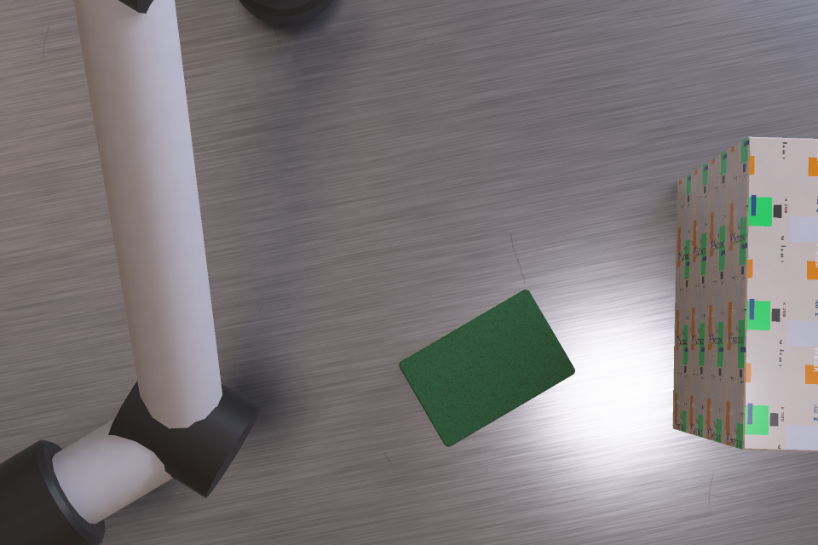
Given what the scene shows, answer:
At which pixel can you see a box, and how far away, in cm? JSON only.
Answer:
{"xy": [749, 297], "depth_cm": 78.6}

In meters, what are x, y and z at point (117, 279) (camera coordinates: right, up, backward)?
(-0.192, -0.005, -1.001)

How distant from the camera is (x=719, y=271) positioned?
0.855 m

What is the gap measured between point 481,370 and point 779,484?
214 mm

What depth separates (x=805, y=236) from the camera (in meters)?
0.788

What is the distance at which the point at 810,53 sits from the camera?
1.007m

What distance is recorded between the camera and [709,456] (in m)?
0.994

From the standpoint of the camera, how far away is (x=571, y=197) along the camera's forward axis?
1003 mm

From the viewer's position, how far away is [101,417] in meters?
0.996

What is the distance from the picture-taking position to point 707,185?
89.8cm

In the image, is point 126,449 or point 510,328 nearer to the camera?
point 126,449

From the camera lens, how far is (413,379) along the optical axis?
0.958 meters

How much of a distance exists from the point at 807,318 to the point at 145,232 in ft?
1.117

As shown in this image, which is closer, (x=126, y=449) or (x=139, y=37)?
(x=139, y=37)

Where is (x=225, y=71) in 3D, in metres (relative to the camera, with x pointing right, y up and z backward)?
(-0.122, 0.134, -1.007)

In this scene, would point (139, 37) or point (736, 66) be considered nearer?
point (139, 37)

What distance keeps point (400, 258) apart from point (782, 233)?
0.958ft

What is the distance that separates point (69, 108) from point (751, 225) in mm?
466
